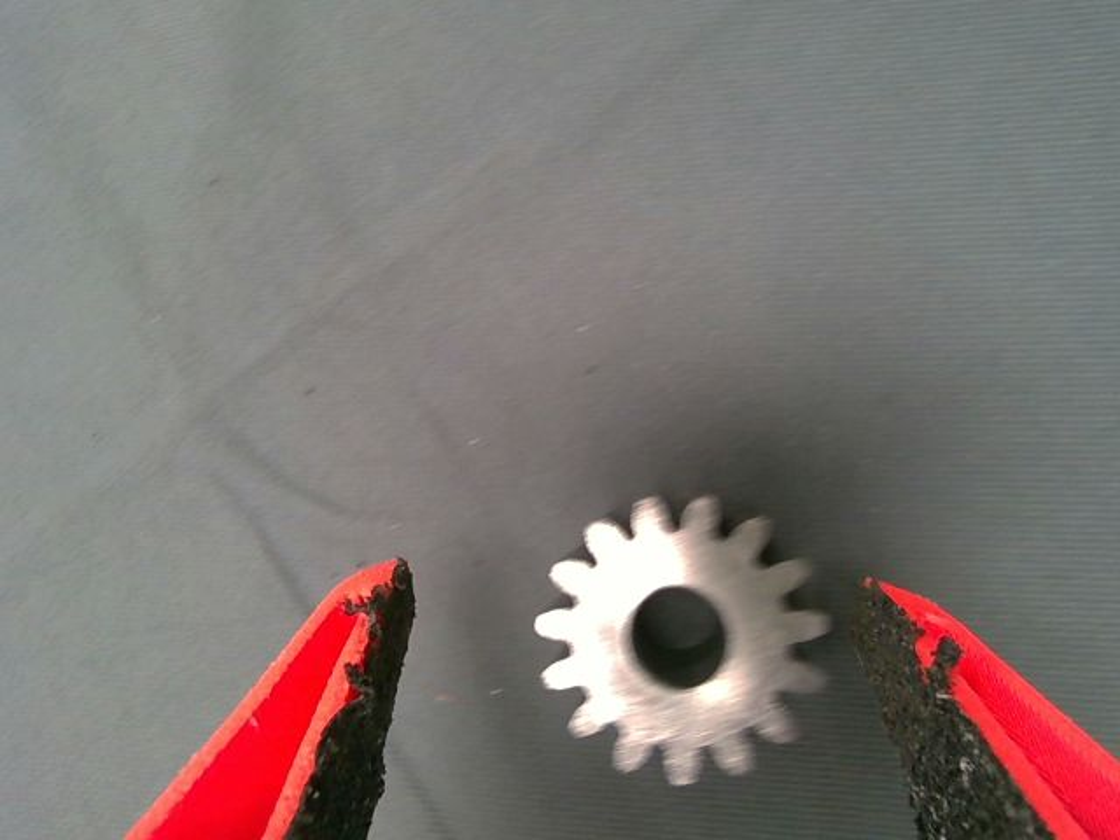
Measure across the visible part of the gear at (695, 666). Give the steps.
True size ≈ 3.6 cm
Edges: (632, 533), (745, 770)
Size in the image = sqrt((745 - 632)^2 + (770 - 533)^2) = 263 px
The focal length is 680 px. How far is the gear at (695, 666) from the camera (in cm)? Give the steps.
Distance = focal length * true size / size in the image = 680 * 3.6 / 263 = 9.3 cm
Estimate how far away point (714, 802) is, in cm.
11.9
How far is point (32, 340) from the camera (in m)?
0.145
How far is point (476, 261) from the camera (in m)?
0.132
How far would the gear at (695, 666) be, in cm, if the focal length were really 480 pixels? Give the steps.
Distance = focal length * true size / size in the image = 480 * 3.6 / 263 = 6.6 cm
